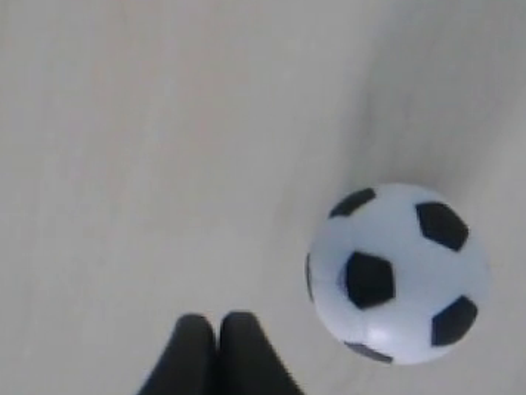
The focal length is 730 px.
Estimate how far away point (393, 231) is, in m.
0.130
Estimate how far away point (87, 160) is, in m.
0.159
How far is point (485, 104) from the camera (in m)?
0.153
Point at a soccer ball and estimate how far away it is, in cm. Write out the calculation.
Position in the image: (396, 265)
Edge pixels: (332, 211), (460, 339)
Apparent span = √((460 − 332)² + (339 − 211)²) = 181 px
Real span ≈ 3.2 cm
Depth = focal length × real span ÷ apparent span = 730 × 3.2 ÷ 181 = 12.9 cm
